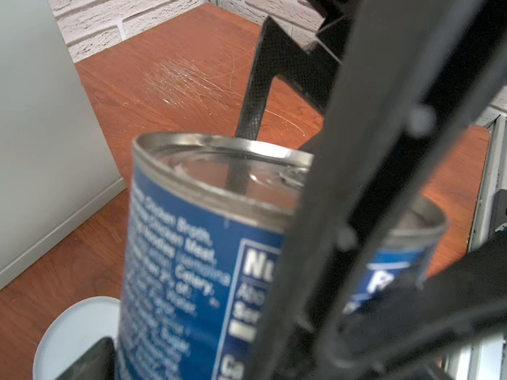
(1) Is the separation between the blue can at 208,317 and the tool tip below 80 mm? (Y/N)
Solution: Y
